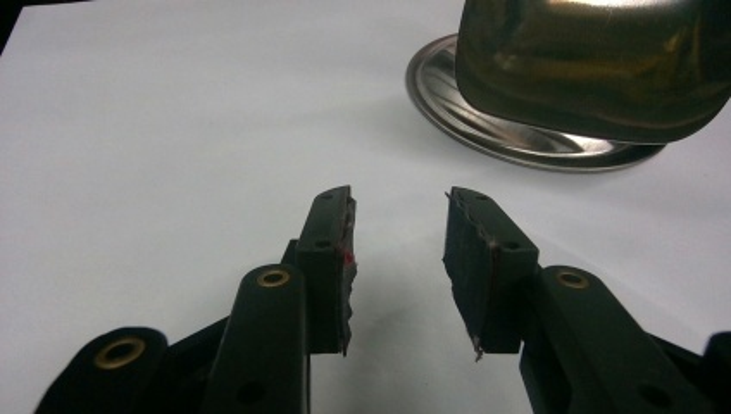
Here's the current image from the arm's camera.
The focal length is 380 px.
I'd like to know which is nearer the camera: pixel (412,90) or pixel (369,278).
pixel (369,278)
I'd like to know which is nearer the camera: pixel (724,219) or pixel (42,144).
pixel (724,219)
I'd like to know which is nearer the camera: pixel (330,94) or pixel (612,157).
pixel (612,157)
So how far is pixel (724,219) from pixel (330,94) (inches)? Just the number.
7.7
Please tell me the depth of pixel (154,156) as seen from the camera. Use inches. Just the number.
7.1
